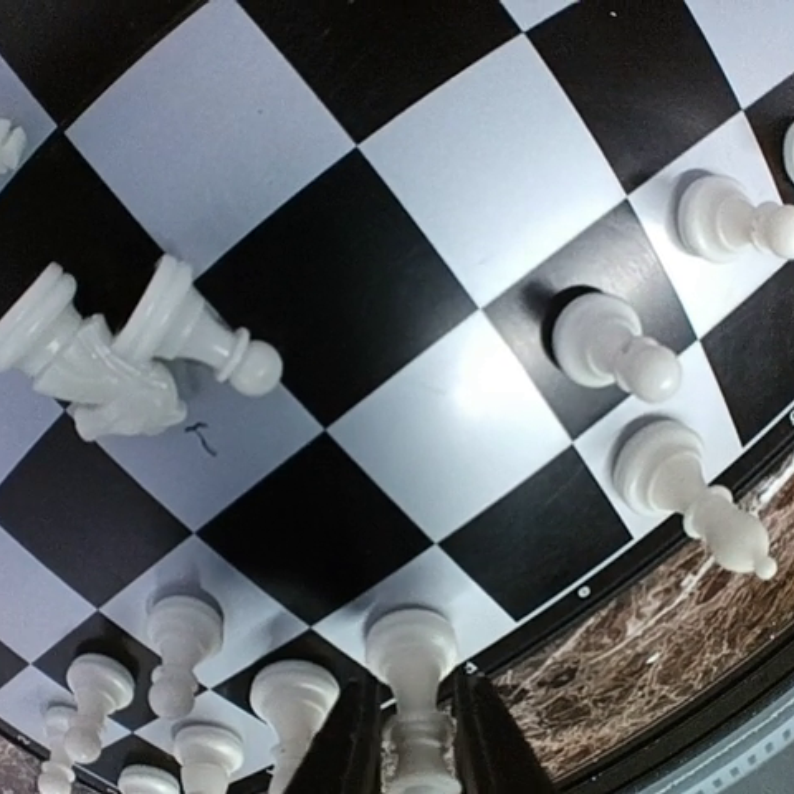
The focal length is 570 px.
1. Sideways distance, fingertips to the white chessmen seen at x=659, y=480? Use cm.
The TCP must translate sideways to align with the white chessmen seen at x=659, y=480, by 4.4 cm to the right.
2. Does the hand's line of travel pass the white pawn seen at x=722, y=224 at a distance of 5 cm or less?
no
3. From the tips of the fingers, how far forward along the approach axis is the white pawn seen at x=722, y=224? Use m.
The white pawn seen at x=722, y=224 lies ahead of the gripper tips, along the gripper axis, by 0.023 m.
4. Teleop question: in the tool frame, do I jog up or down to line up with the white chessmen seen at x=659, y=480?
In the gripper's own frame, pointing straight at the white chessmen seen at x=659, y=480 requires the gripper to move up.
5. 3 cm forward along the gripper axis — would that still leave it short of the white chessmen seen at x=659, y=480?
no
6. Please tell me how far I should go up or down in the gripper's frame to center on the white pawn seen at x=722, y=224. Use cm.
The gripper's vertical error to the white pawn seen at x=722, y=224, expressed in its own frame, is 8.1 cm up.
